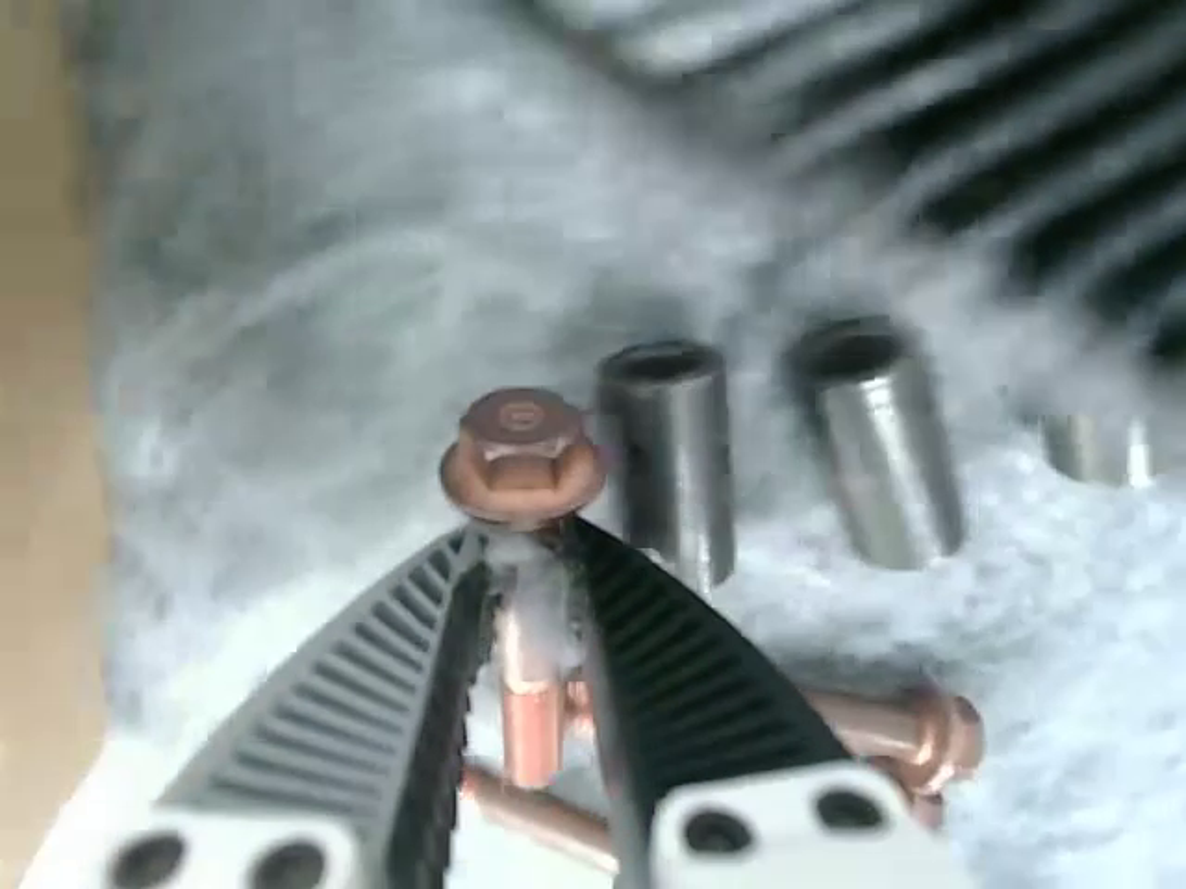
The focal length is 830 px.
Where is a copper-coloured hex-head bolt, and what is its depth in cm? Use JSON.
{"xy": [525, 467], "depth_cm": 10.6}
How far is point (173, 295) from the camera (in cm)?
11.5
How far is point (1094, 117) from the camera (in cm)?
11.0
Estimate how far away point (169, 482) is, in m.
0.130
